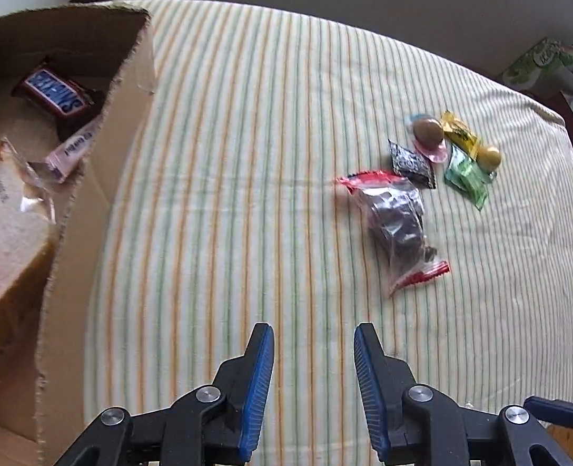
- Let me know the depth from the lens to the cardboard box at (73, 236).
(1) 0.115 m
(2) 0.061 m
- 1
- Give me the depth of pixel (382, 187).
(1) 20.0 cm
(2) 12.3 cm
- 1
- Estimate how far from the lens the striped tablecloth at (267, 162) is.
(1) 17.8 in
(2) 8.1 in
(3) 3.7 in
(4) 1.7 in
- 2
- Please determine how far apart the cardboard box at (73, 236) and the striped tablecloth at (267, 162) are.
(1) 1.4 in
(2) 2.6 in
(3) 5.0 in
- 3
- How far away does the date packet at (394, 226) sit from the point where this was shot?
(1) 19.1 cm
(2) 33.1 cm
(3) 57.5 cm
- 1
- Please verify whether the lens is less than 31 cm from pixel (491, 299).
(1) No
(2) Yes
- 2
